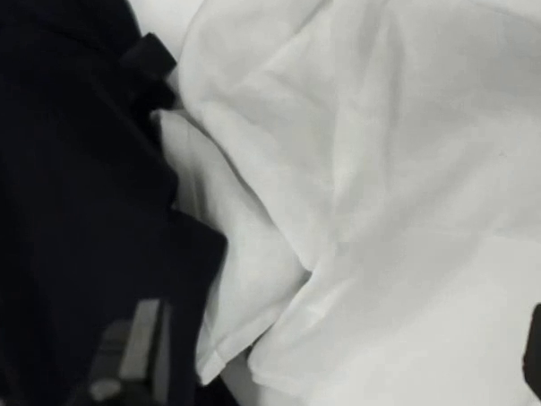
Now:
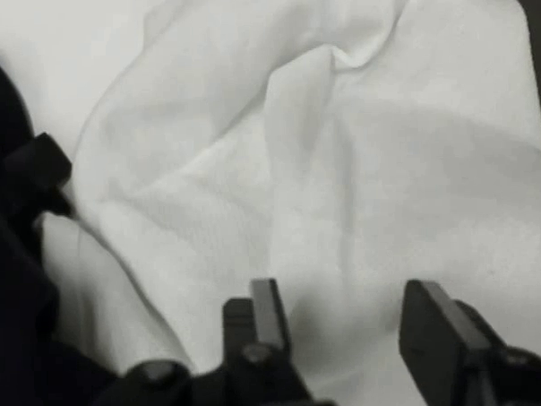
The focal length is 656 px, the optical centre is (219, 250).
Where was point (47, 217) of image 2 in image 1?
[163, 115]
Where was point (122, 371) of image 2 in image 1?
[227, 230]
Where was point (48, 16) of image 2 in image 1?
out of view
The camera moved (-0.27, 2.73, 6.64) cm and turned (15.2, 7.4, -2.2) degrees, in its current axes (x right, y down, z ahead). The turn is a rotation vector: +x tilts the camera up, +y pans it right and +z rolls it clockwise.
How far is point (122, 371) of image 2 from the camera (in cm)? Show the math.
Match in image 1: (227, 230)
Lens distortion: small
Corrected for the turn = (227, 230) rotated by (-15.2, -7.4, 2.2) degrees = (138, 406)
Shift in y = 406 − 371 = 35 px
Pixels from centre = 406 − 250 = 156 px
Depth = (focal length × move down − pixels from centre × move ahead) ÷ shift = (656 × 2.73 − 156 × 6.64) ÷ 35 = (1790.88 − 1035.84) ÷ 35 = 755.04 ÷ 35 = 21.6 cm
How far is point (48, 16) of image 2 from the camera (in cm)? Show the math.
Match in image 1: out of view, so can't triangulate
Depth ≈ 29.4 cm
